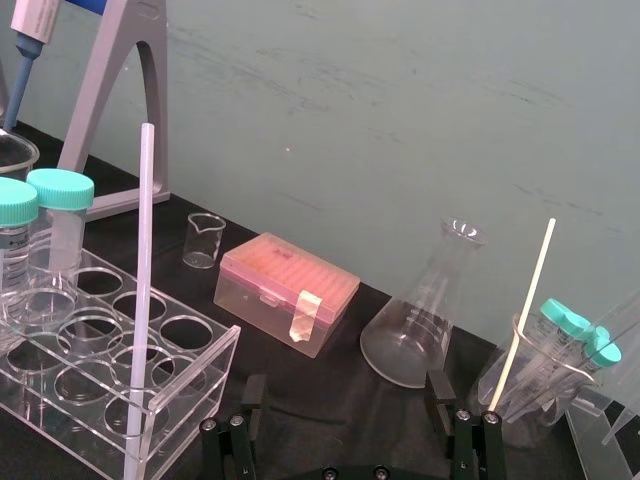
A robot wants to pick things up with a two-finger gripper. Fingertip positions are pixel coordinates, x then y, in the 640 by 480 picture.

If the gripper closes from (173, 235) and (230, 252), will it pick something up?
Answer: Yes

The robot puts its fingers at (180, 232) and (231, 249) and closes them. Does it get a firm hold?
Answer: Yes

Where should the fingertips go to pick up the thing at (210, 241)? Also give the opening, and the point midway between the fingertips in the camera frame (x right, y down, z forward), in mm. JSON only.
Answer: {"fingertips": [[173, 239], [229, 250]], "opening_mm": 60, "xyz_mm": [-133, -1, 429]}

